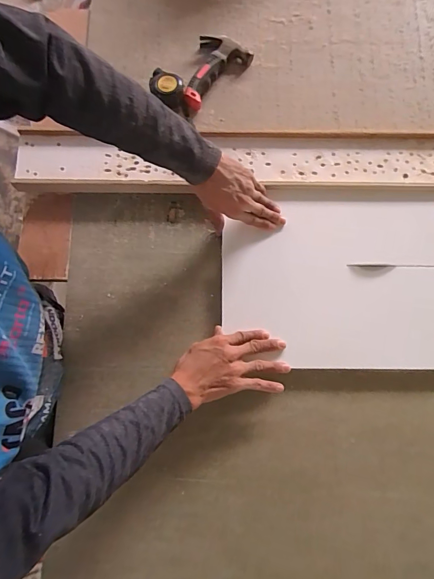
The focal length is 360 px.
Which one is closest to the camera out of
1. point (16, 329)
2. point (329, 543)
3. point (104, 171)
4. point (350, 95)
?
point (16, 329)

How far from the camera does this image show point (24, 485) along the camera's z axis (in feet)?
1.149

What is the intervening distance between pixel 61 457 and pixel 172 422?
138 millimetres

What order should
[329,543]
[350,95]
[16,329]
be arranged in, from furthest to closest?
[350,95] > [329,543] > [16,329]

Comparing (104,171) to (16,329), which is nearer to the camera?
(16,329)

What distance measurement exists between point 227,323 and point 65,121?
361 millimetres

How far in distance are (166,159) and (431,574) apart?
28.01 inches

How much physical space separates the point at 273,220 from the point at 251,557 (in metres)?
0.526

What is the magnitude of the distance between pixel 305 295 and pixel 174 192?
294 mm

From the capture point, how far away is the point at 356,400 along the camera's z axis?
58.7cm

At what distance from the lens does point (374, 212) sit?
641 mm

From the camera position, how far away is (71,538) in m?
0.524

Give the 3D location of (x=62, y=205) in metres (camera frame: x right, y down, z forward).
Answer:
(-0.277, -0.150, 0.654)

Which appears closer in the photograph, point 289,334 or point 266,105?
point 289,334

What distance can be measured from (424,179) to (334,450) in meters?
0.492

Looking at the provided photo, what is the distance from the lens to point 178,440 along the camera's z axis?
566 mm

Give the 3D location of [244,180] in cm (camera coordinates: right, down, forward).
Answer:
(4.1, -16.6, 56.3)

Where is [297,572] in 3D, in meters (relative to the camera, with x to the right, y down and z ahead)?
(0.119, 0.420, 0.528)

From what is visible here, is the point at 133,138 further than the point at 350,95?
No

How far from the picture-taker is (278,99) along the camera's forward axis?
0.719 m

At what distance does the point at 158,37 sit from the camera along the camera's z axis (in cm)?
73.2

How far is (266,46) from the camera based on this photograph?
73.2cm

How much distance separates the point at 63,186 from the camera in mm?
643
